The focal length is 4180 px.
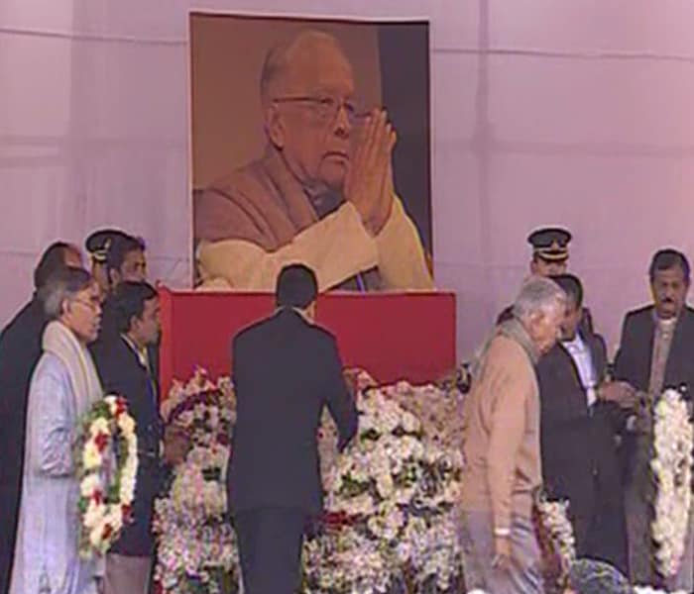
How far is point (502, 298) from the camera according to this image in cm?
2063

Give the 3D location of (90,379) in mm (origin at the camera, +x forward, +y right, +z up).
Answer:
(14044, -862, -278)

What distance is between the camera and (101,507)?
13899mm

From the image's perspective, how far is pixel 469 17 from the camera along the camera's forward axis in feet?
68.4

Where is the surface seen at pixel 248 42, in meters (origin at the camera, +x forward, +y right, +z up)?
(20.21, -0.48, 1.23)

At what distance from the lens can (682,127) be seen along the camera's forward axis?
21127 mm

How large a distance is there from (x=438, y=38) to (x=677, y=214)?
1.54 m

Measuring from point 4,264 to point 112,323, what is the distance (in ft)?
11.3

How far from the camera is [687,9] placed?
21100 millimetres

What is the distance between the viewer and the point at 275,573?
593 inches

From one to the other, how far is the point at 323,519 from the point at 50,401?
7.11 feet

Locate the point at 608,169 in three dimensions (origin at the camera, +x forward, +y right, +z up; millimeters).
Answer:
(20921, 1308, 638)

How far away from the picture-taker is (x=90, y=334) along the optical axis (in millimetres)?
14140

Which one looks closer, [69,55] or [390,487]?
[390,487]

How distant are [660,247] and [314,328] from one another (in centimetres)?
614

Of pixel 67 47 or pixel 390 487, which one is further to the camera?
pixel 67 47

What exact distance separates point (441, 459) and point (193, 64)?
451 centimetres

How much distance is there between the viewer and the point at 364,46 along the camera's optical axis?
812 inches

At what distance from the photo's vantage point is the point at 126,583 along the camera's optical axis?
15760 mm

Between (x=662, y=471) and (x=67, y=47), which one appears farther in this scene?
(x=67, y=47)

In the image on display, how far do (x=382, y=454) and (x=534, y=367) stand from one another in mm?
1420
